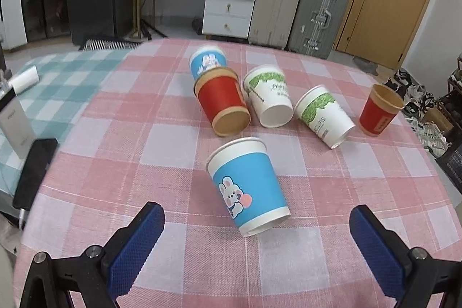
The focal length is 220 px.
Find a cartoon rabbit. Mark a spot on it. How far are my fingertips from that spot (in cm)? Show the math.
Where the fingertips would meet: at (256, 198), depth ~ 13.1 cm
Cartoon rabbit: at (237, 201), depth ~ 20.2 cm
Forward = object depth - fingertip depth = 20.2 - 13.1 = 7.1 cm
Right of the fingertips ~ -1.8 cm
Down from the fingertips ~ 2.2 cm
Straight-line distance = sqrt(forward**2 + right**2 + down**2) = sqrt(7.1**2 + (-1.8)**2 + 2.2**2) = 7.6 cm
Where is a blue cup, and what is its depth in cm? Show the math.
Location: (241, 170)
Edges: (223, 198), (274, 172)
Span in the image = sqrt((274 - 223)**2 + (198 - 172)**2) = 57 px
Physical span ~ 5.7 cm
Distance from the camera = focal length * physical span / span in the image = 220 * 5.7 / 57 = 22.0 cm
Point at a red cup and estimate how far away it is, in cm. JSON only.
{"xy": [384, 103], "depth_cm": 33.9}
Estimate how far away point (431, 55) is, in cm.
175.5
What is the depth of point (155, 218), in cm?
10.0
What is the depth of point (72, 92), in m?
0.447
